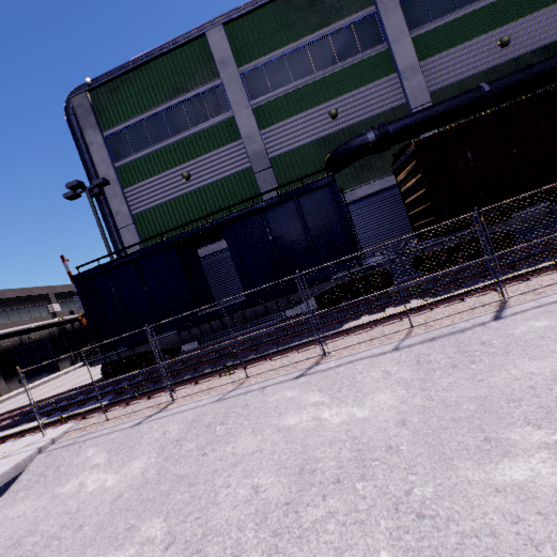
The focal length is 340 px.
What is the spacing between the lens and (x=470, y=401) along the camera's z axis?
4.89m

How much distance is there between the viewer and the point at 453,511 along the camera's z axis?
3112 mm

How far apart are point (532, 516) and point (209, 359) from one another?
9.97 m

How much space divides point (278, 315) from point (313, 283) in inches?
236

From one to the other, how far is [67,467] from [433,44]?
2171 cm

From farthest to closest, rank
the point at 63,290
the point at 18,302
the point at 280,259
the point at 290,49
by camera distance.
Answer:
the point at 63,290 > the point at 18,302 > the point at 290,49 > the point at 280,259

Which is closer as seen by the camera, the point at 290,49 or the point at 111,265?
the point at 111,265

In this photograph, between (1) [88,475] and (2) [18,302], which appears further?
(2) [18,302]

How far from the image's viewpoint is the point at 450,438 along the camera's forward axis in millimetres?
4193

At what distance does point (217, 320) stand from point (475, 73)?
1646 centimetres

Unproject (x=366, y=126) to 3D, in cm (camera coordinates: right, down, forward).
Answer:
(422, -737, 1751)

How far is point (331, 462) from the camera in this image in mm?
4449

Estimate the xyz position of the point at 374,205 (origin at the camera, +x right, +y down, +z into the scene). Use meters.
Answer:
(4.78, -3.60, 17.81)

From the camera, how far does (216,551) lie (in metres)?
3.48

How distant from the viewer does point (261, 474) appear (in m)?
4.69

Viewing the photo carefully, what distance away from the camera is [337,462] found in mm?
4415

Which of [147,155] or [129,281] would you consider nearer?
[129,281]

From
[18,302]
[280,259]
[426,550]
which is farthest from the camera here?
[18,302]

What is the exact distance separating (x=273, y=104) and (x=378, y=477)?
58.5 ft

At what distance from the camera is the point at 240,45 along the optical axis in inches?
703

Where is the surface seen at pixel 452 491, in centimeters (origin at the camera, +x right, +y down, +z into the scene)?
(170, 210, 336)

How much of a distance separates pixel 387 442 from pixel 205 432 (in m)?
3.49

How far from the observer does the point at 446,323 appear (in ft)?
25.6
